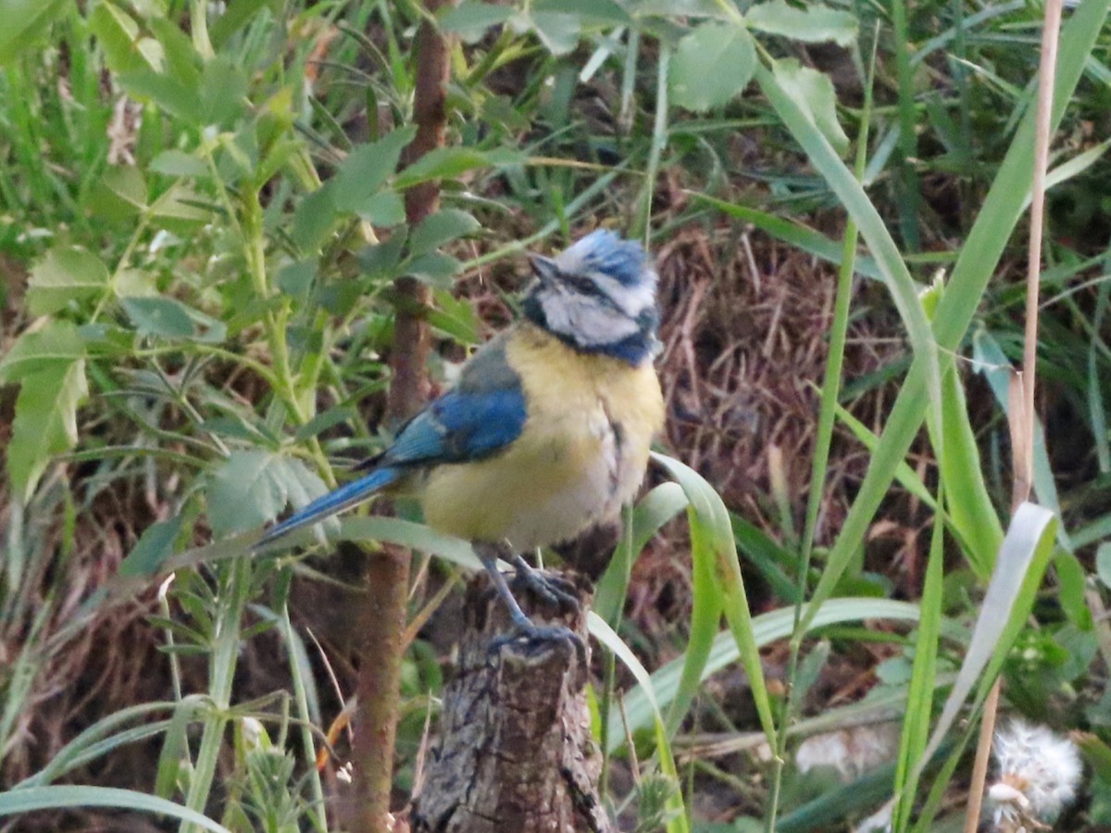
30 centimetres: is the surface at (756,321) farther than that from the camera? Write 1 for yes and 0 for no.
1
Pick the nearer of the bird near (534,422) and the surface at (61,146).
The bird near (534,422).
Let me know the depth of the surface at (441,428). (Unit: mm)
422 millimetres.
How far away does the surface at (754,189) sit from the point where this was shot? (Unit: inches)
22.9 inches.
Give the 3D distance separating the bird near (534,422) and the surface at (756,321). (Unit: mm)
178 millimetres.
